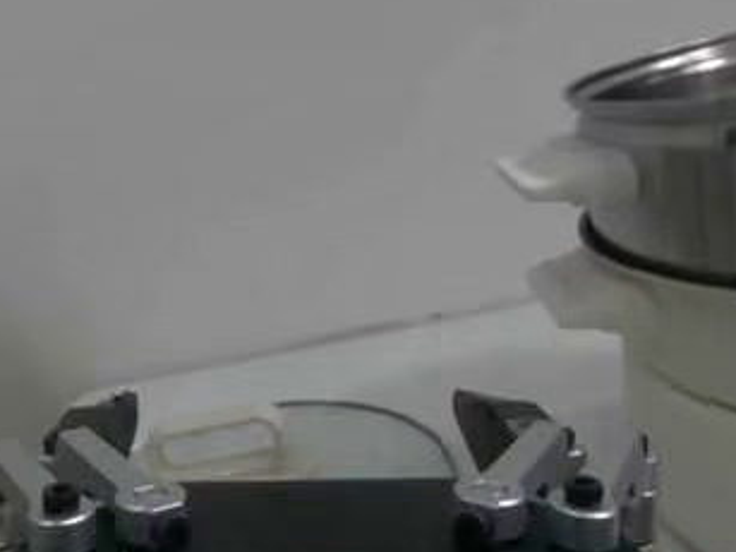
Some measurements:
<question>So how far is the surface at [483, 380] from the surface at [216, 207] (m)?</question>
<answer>Around 0.284m.</answer>
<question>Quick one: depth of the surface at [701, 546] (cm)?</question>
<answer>Around 38.5cm.</answer>
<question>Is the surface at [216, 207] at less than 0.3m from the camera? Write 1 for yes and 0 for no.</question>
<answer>0</answer>
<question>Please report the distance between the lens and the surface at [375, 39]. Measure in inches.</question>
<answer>Around 27.2in.</answer>
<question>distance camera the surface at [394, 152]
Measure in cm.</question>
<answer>Around 72.1cm.</answer>
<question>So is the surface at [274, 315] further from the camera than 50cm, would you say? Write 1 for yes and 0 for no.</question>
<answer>1</answer>
